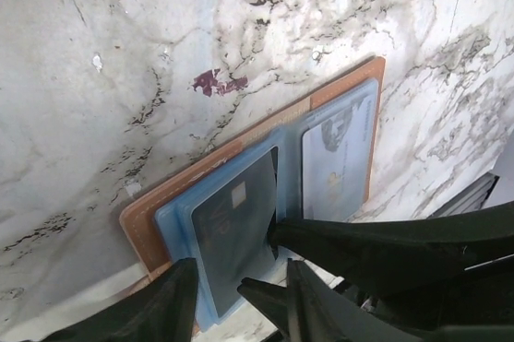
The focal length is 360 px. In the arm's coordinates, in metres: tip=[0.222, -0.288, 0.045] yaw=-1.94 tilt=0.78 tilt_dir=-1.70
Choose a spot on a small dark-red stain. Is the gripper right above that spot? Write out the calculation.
Small dark-red stain: at (209, 81)
Going straight down, the gripper lands at: (207, 240)
Offset right in the picture: about 0.013 m
Offset up in the picture: about 0.065 m
Picture right, in the arm's axes = (cos(yaw), sin(yaw)) = (cos(-1.94), sin(-1.94)) = (-0.361, -0.933)
Picture up, in the arm's axes = (-sin(yaw), cos(yaw)) = (0.933, -0.361)
Move = offset right * picture right + offset up * picture up = 0.013 * (-0.361, -0.933) + 0.065 * (0.933, -0.361) = (0.056, -0.036) m
New position = tip + move = (0.222, -0.288) + (0.056, -0.036) = (0.278, -0.324) m
Length of the move = sqrt(0.056^2 + (-0.036)^2) = 0.067 m
Lined up (within 0.02 m)? 0.067 >= 0.02, so no
